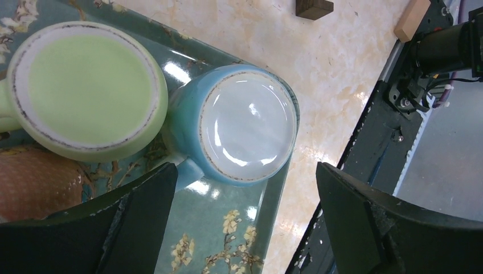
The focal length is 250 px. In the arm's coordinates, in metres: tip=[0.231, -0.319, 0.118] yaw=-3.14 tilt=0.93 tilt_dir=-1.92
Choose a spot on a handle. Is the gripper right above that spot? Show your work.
Handle: pixel (7, 115)
Going straight down, the gripper lands at: (239, 167)
Gap right in the picture ≈ -0.110 m
Gap up in the picture ≈ 0.028 m
Picture right, in the arm's axes = (cos(yaw), sin(yaw)) = (cos(-3.14), sin(-3.14)) = (-1.000, -0.002)
Picture up, in the arm's axes = (-sin(yaw), cos(yaw)) = (0.002, -1.000)
Move = gap right · picture right + gap up · picture up = -0.110 · (-1.000, -0.002) + 0.028 · (0.002, -1.000) = (0.110, -0.028) m
New position = tip + move = (0.231, -0.319) + (0.110, -0.028) = (0.341, -0.347) m
Length of the move = √(0.110² + (-0.028)²) = 0.114 m
Lined up (within 0.02 m)? 0.114 ≥ 0.02, so no
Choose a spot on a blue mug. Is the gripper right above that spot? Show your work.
Blue mug: pixel (228, 131)
Going straight down, the gripper lands at: (239, 167)
Gap right in the picture ≈ -0.008 m
Gap up in the picture ≈ 0.022 m
Picture right, in the arm's axes = (cos(yaw), sin(yaw)) = (cos(-3.14), sin(-3.14)) = (-1.000, -0.002)
Picture up, in the arm's axes = (-sin(yaw), cos(yaw)) = (0.002, -1.000)
Move = gap right · picture right + gap up · picture up = -0.008 · (-1.000, -0.002) + 0.022 · (0.002, -1.000) = (0.008, -0.022) m
New position = tip + move = (0.231, -0.319) + (0.008, -0.022) = (0.239, -0.341) m
Length of the move = √(0.008² + (-0.022)²) = 0.023 m
Lined up (within 0.02 m)? 0.023 ≥ 0.02, so no
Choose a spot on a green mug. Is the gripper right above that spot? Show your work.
Green mug: pixel (84, 89)
Going straight down, the gripper lands at: (239, 167)
Gap right in the picture ≈ -0.081 m
Gap up in the picture ≈ 0.040 m
Picture right, in the arm's axes = (cos(yaw), sin(yaw)) = (cos(-3.14), sin(-3.14)) = (-1.000, -0.002)
Picture up, in the arm's axes = (-sin(yaw), cos(yaw)) = (0.002, -1.000)
Move = gap right · picture right + gap up · picture up = -0.081 · (-1.000, -0.002) + 0.040 · (0.002, -1.000) = (0.081, -0.040) m
New position = tip + move = (0.231, -0.319) + (0.081, -0.040) = (0.312, -0.359) m
Length of the move = √(0.081² + (-0.040)²) = 0.090 m
Lined up (within 0.02 m)? 0.090 ≥ 0.02, so no
